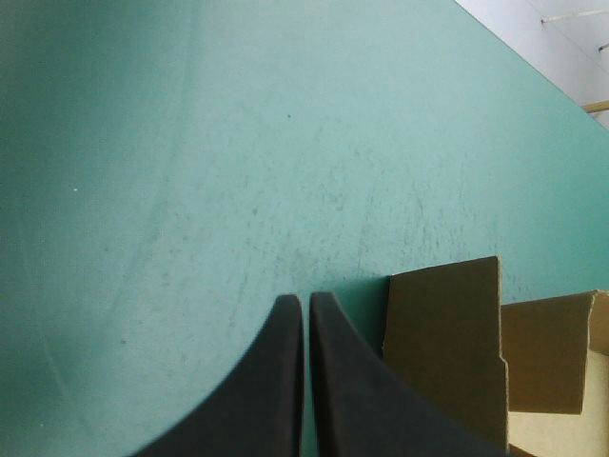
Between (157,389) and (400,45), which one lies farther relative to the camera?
(400,45)

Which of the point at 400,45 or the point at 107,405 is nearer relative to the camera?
the point at 107,405

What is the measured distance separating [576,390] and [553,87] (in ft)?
1.34

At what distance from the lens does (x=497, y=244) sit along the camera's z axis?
44.9cm

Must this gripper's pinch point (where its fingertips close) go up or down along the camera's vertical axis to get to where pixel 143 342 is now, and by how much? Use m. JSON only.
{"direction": "down", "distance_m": 0.045}

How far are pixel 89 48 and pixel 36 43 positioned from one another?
28 mm

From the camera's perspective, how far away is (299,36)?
0.38m

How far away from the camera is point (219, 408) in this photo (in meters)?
0.07

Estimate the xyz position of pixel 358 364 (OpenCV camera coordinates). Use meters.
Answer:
(0.010, 0.028, 0.083)

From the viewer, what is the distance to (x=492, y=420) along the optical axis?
249 millimetres

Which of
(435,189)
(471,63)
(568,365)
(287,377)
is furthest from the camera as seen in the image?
(471,63)

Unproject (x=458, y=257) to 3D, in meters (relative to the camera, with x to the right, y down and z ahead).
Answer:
(0.139, 0.046, 0.416)

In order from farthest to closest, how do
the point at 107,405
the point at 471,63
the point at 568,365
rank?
1. the point at 471,63
2. the point at 568,365
3. the point at 107,405

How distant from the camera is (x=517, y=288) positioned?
0.45 m

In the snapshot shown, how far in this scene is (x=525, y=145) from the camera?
0.52 metres

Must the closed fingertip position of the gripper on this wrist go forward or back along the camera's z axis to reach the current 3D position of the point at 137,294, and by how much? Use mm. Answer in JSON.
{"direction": "forward", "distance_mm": 147}

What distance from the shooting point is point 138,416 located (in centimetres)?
25.3

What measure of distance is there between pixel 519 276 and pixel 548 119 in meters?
0.21

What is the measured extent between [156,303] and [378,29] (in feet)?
1.03

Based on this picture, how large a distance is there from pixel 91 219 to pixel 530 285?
0.40 metres

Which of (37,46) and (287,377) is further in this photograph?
(37,46)

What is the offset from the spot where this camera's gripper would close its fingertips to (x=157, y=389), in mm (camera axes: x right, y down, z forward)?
(-80, 70, 141)

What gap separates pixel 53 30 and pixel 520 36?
2122 mm

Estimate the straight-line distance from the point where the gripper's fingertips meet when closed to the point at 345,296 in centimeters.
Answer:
22.7

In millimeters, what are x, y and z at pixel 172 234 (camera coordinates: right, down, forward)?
(-78, 18, 286)

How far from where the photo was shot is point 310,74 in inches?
14.85

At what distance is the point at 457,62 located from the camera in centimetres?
48.8
